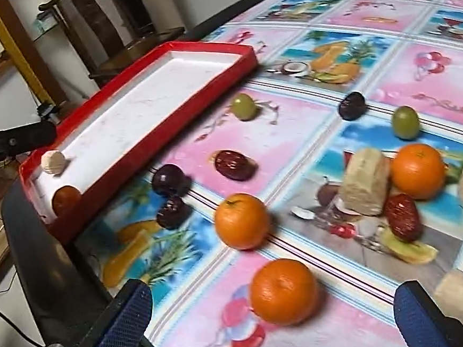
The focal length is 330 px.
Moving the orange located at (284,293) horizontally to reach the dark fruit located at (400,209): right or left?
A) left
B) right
B) right
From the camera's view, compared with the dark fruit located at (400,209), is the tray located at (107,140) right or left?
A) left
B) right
A) left
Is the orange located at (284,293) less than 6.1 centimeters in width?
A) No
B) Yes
B) Yes
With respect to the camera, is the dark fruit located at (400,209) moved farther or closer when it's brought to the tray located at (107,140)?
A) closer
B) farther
B) farther
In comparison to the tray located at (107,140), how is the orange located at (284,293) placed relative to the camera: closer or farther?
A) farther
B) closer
B) closer
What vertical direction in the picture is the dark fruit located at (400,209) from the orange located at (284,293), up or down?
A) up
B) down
A) up
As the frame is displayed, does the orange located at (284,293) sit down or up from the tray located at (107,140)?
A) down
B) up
A) down
